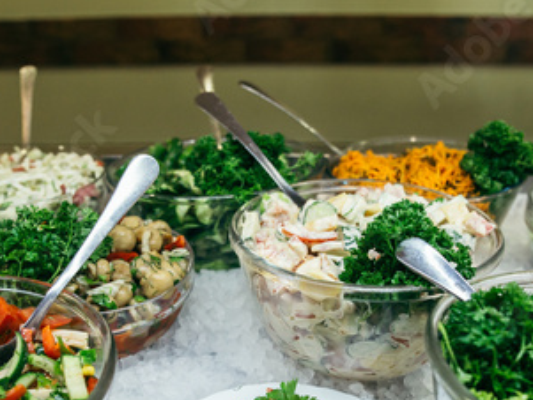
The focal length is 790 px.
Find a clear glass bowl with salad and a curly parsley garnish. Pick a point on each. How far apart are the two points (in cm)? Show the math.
Clear glass bowl with salad: pixel (319, 269), depth: about 72.9 cm
Curly parsley garnish: pixel (517, 347), depth: about 59.1 cm
Difference in the image plane: about 15.1 cm
Depth difference = 72.9 - 59.1 = 13.8 cm
Distance = sqrt(difference in the image plane^2 + depth difference^2) = sqrt(15.1^2 + 13.8^2) = 20.5 cm
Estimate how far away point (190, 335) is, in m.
0.834
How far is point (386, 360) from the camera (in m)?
0.717
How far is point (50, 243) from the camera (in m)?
0.761
